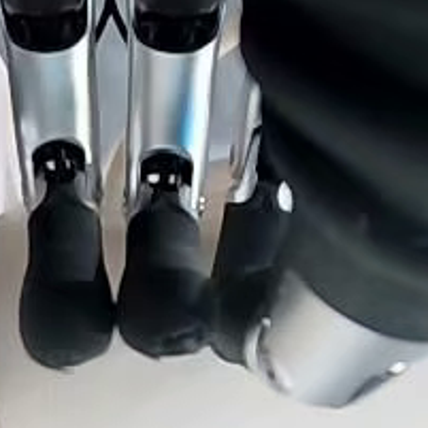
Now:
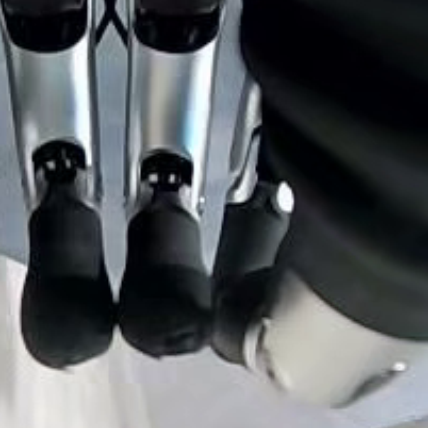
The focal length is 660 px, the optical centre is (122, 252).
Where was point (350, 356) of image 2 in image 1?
on the gripper
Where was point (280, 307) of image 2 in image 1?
on the gripper
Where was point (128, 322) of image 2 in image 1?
on the gripper
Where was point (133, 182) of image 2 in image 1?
on the gripper
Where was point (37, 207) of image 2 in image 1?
on the gripper
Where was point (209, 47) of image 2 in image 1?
on the gripper
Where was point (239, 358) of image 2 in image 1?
on the gripper
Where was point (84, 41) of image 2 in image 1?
on the gripper
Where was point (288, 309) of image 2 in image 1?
on the gripper
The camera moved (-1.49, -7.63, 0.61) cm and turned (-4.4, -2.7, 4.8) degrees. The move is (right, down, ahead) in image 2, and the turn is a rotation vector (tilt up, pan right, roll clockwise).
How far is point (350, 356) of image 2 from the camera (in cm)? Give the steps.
In image 1: it moves with the camera, so can't triangulate
Estimated depth ~ 9.9 cm
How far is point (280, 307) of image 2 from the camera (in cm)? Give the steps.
In image 1: it moves with the camera, so can't triangulate
Estimated depth ~ 10.6 cm
